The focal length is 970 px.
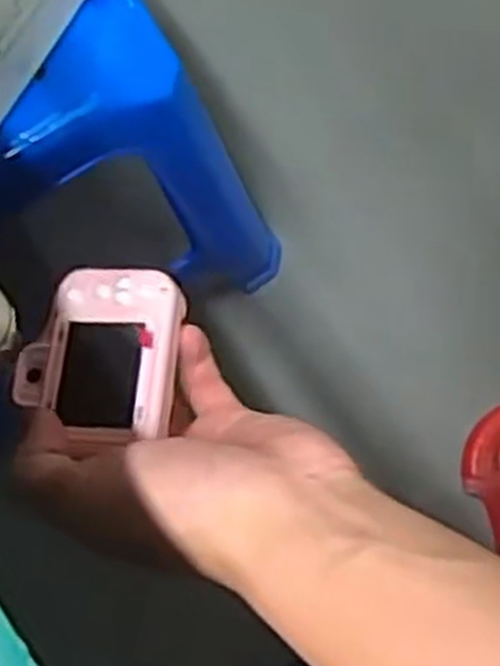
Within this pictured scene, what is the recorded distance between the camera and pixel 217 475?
0.325 metres

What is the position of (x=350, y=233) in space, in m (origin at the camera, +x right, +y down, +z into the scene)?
(0.110, -0.109, 1.048)

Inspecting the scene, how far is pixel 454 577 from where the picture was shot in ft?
0.972

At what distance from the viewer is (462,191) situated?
3.488 ft

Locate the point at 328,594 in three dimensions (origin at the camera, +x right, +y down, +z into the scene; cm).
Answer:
(2.4, 7.8, 30.4)

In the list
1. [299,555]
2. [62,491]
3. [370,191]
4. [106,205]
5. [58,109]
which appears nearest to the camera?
[299,555]

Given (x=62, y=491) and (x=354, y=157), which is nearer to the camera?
(x=62, y=491)

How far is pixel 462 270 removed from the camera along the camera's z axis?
1.034 m

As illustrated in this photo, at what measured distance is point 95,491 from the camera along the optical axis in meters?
0.342

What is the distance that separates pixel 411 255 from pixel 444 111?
0.178 metres

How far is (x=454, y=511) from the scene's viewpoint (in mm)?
934

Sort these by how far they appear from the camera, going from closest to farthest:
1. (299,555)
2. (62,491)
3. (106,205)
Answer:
(299,555)
(62,491)
(106,205)

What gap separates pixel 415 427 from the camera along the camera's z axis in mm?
963

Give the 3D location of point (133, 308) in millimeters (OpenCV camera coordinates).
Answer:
(-45, -10, 385)

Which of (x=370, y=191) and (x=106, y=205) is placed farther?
(x=370, y=191)

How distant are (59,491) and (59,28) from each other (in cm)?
30.2

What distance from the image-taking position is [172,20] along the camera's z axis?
3.555 ft

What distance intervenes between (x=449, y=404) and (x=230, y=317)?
23.4 cm

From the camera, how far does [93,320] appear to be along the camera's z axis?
38.8cm

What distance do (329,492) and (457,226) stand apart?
2.525 feet

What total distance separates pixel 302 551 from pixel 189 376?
12.3 centimetres

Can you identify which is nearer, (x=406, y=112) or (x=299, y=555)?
(x=299, y=555)

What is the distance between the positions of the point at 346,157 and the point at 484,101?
0.565 feet
